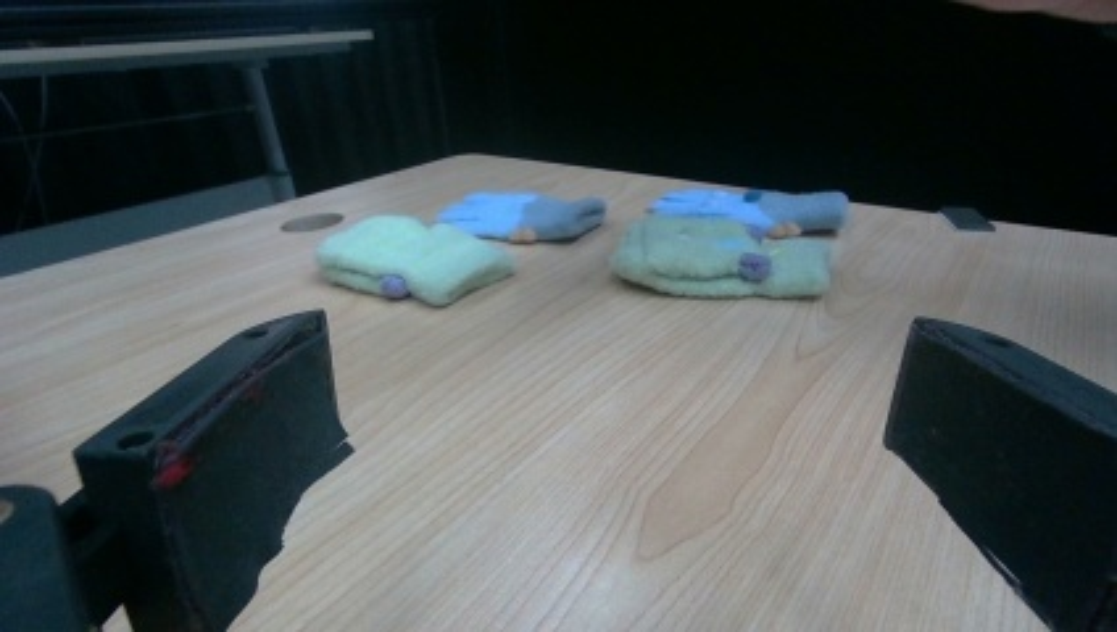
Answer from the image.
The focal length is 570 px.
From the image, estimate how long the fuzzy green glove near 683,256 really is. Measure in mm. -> 115 mm
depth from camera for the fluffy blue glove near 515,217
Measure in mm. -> 411 mm
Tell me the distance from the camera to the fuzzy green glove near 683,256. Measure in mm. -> 300 mm
